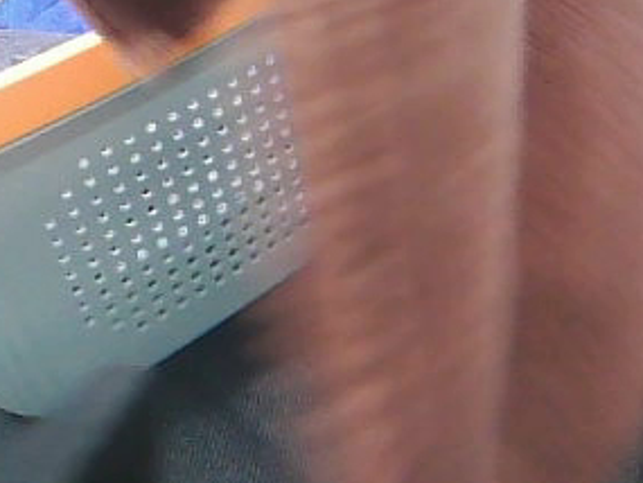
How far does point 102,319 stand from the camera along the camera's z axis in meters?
0.531

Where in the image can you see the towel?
(425, 102)

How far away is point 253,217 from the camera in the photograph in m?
0.555

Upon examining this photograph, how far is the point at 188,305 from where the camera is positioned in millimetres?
563

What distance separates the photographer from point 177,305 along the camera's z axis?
557 mm

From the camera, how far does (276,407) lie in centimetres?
55.4
